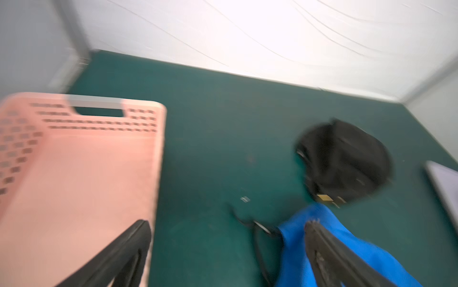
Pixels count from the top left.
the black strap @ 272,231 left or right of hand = Right
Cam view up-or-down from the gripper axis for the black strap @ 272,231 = Down
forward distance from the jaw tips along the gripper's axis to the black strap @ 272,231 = 0.117 m
